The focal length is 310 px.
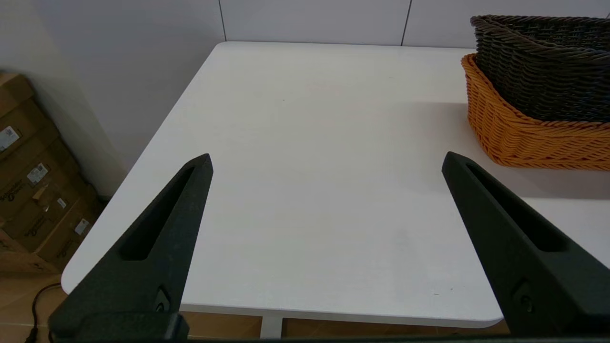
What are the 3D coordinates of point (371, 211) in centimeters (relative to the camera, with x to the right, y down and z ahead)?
(7.1, 4.1, 35.2)

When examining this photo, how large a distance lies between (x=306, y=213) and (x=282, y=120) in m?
0.184

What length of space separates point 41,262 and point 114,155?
0.384 m

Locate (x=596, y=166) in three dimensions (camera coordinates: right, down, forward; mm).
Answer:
(377, -11, 400)

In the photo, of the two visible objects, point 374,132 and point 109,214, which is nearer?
point 109,214

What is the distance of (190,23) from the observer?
67.1cm

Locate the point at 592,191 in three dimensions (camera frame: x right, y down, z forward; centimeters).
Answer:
(35.2, 2.0, 37.9)

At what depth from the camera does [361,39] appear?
2.240ft

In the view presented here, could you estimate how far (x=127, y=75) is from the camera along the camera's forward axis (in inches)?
30.42

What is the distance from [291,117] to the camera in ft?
1.574

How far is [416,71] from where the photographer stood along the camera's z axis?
60.3 cm

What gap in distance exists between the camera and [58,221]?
974 millimetres

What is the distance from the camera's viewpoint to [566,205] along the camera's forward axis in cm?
36.4

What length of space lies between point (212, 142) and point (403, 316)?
0.323 meters

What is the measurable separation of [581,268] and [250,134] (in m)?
0.416

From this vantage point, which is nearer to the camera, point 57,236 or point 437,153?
point 437,153

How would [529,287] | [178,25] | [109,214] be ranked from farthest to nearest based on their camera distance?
[178,25] → [109,214] → [529,287]

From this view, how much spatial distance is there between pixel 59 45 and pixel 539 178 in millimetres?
1008

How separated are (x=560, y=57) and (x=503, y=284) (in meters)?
0.339

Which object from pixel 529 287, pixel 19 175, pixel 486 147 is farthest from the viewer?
pixel 19 175

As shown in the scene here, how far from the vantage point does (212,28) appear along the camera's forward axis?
67.7 cm

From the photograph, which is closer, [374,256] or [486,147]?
[374,256]

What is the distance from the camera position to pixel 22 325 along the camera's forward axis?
33.82 inches
